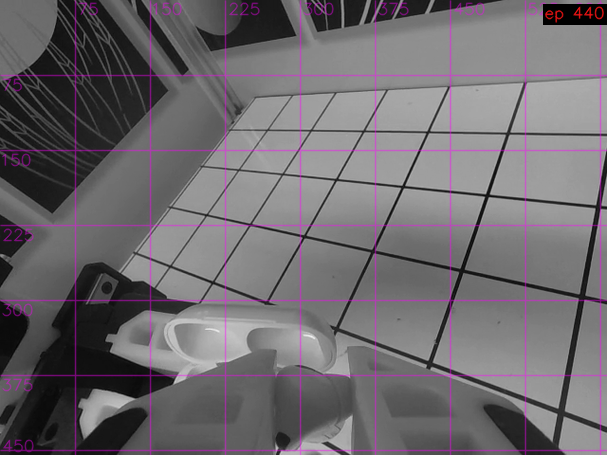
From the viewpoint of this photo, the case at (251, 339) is 12.3 cm away.
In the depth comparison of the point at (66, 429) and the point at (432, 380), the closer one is the point at (432, 380).
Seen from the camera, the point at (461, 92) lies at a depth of 53.3 cm.
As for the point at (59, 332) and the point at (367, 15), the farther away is the point at (367, 15).
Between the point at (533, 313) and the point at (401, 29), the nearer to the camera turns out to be the point at (533, 313).
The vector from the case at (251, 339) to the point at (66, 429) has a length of 8.0 cm.
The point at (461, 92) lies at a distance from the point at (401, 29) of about 12.2 cm.
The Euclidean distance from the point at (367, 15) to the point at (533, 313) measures 44.3 cm.
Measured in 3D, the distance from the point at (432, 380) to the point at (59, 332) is 16.7 cm.
